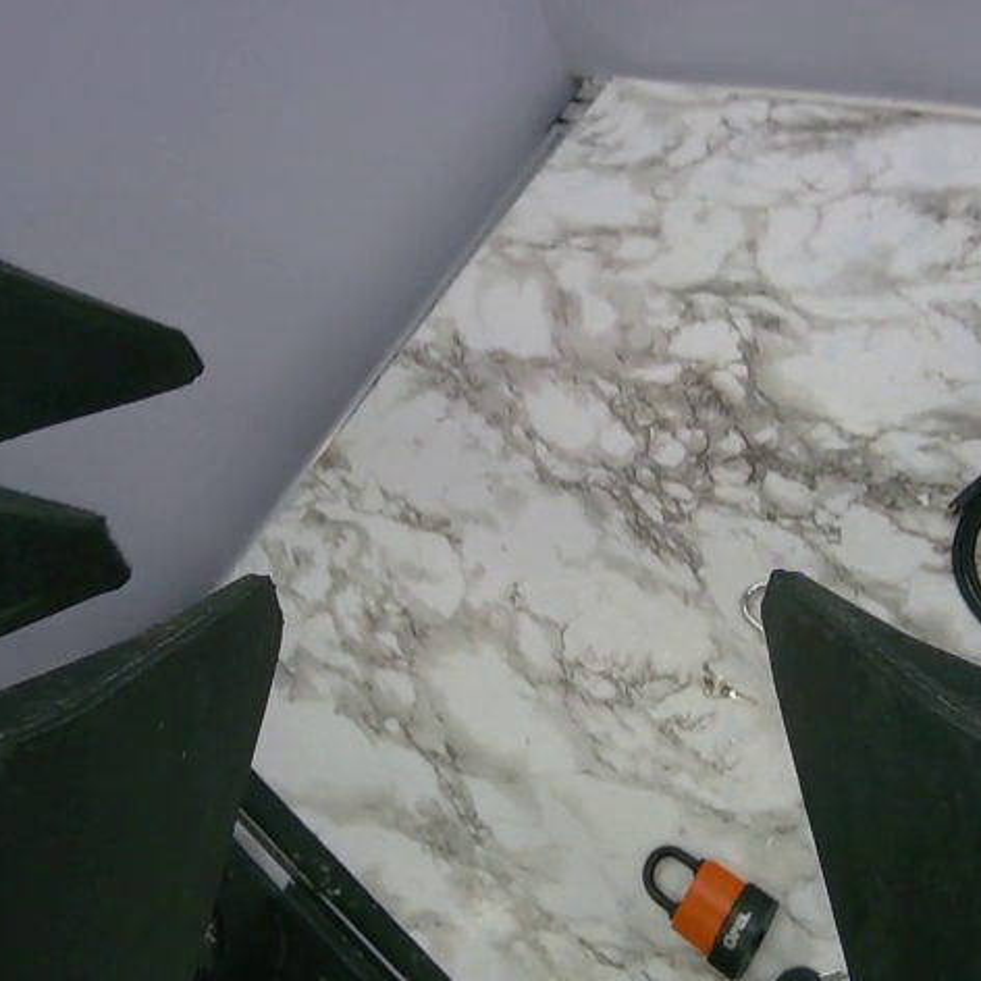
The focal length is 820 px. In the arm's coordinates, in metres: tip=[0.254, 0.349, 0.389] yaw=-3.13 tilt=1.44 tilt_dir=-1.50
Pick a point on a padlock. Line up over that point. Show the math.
Padlock: pixel (722, 917)
Spot straight below the gripper: (801, 855)
Gap right in the picture ~ -0.043 m
Gap up in the picture ~ -0.029 m
Picture right, in the arm's axes = (cos(yaw), sin(yaw)) = (cos(-3.13), sin(-3.13)) = (-1.000, -0.012)
Picture up, in the arm's axes = (-sin(yaw), cos(yaw)) = (0.012, -1.000)
Move = gap right * picture right + gap up * picture up = -0.043 * (-1.000, -0.012) + (-0.029) * (0.012, -1.000) = (0.043, 0.030) m
Target = tip + move = (0.254, 0.349) + (0.043, 0.030) = (0.297, 0.379) m
Distance to move = sqrt(0.043**2 + 0.030**2) = 0.052 m
Lined up before the move (within 0.02 m)? 0.052 >= 0.02, so no
